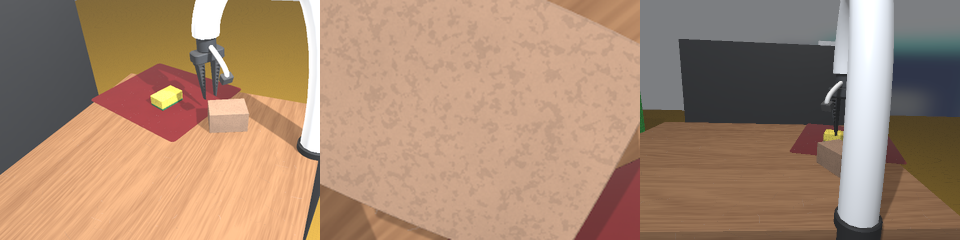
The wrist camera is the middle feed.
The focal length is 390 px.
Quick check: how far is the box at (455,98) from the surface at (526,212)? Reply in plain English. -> About 4.3 centimeters.
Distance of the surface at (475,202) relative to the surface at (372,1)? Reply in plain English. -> About 7.0 centimeters apart.
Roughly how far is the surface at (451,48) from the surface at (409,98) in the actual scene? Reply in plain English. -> Roughly 2.0 centimeters.
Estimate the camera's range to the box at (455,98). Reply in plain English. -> 11.3 centimeters or so.
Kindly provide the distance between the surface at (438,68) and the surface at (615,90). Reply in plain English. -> My estimate is 5.1 centimeters.
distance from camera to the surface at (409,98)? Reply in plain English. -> Roughly 11.5 centimeters.
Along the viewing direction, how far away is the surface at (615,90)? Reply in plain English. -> Roughly 10.5 centimeters.
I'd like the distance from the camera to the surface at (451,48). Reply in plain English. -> 10.8 centimeters or so.
